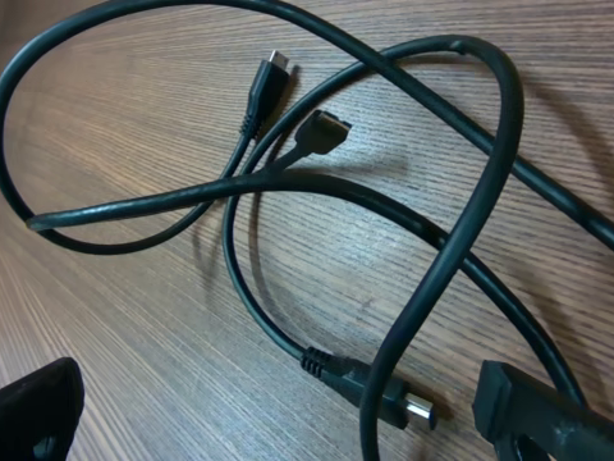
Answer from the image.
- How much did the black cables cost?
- The photo can't show what the cables cost.
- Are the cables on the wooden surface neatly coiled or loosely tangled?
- Loosely tangled
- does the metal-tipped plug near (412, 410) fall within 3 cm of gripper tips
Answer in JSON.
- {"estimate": false}
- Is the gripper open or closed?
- The gripper is open, with its two fingers wide apart.
